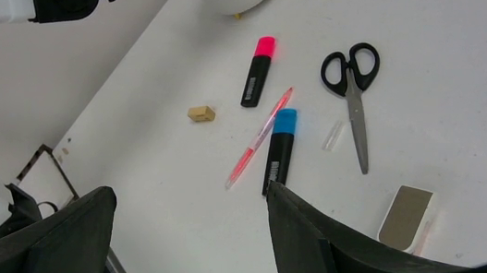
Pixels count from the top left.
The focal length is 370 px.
Q1. To blur out the scissors for privacy, which half of the image should I blur, left or right?
A1. right

Q2. Which side of the scissors is its far side from the gripper, right or left, as the camera sees it?
A2. right

